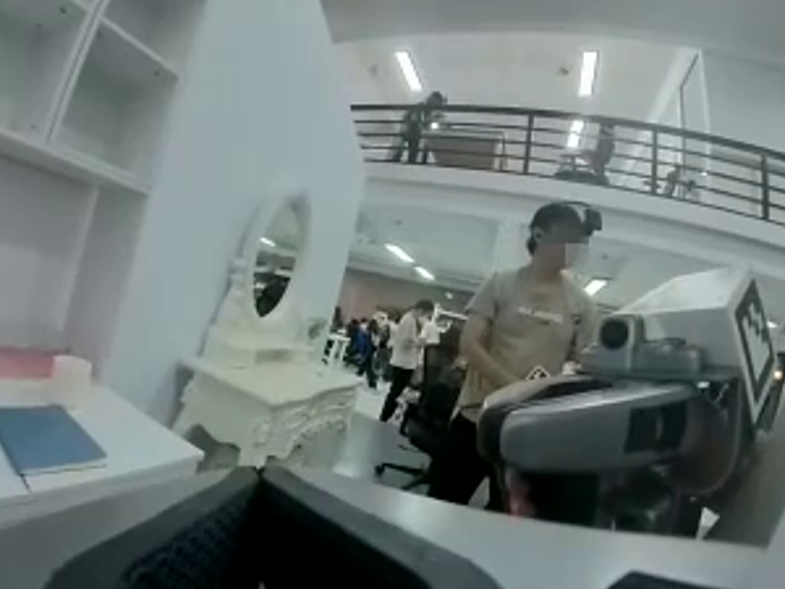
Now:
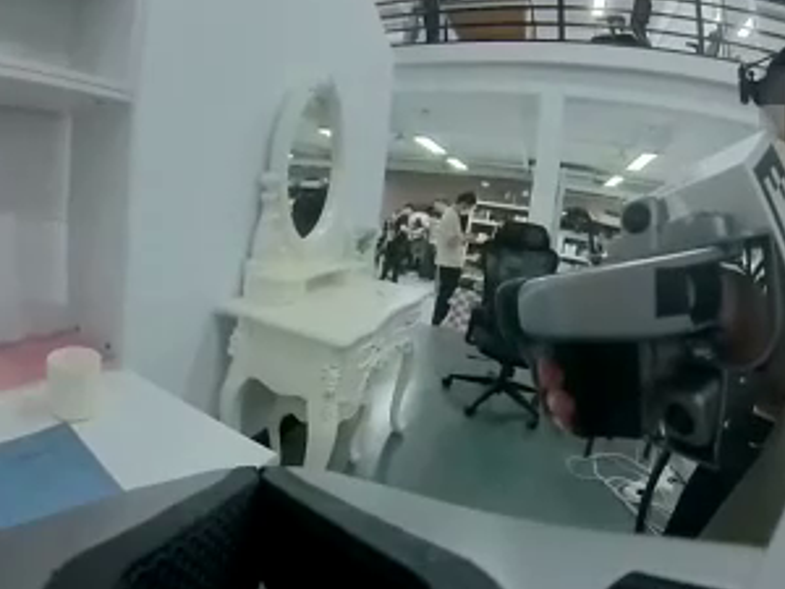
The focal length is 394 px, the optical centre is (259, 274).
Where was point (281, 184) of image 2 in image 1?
[248, 270]
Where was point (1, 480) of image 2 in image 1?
[18, 432]
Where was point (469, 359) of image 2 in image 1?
[401, 450]
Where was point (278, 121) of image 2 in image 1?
[254, 220]
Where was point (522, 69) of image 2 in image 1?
[486, 195]
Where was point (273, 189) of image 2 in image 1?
[241, 273]
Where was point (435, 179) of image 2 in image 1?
[400, 284]
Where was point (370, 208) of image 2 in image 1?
[325, 301]
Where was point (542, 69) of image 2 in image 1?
[505, 197]
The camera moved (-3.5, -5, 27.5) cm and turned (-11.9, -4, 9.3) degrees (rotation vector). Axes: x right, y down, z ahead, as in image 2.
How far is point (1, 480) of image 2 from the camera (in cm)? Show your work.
In image 1: (18, 432)
Lens distortion: too large to triangulate
Depth ≈ 38.5 cm
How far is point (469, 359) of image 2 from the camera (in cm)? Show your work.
In image 1: (401, 450)
Lens distortion: too large to triangulate
Depth ≈ 295.9 cm
